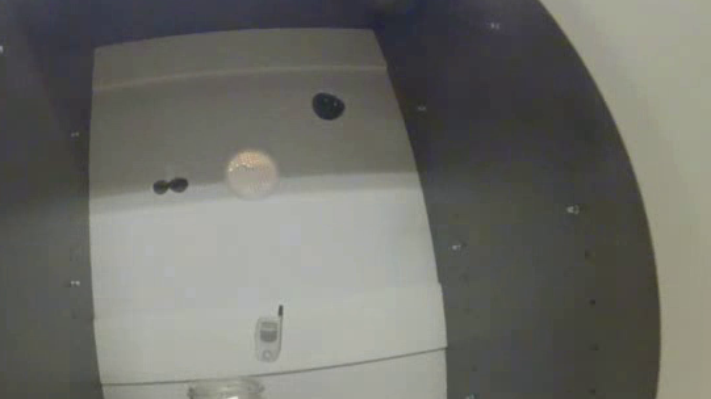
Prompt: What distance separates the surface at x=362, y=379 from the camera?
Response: 14.0 in

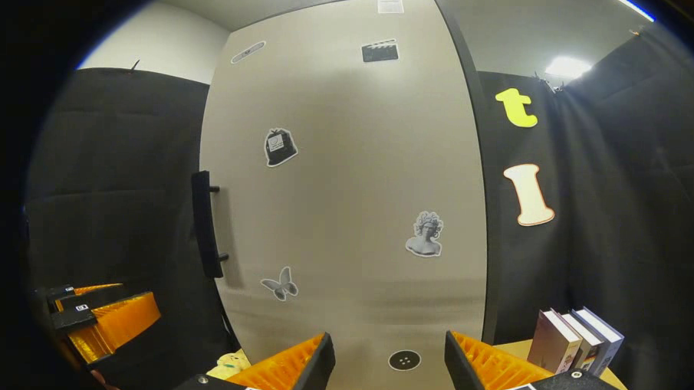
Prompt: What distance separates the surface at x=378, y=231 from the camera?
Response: 10.1 in

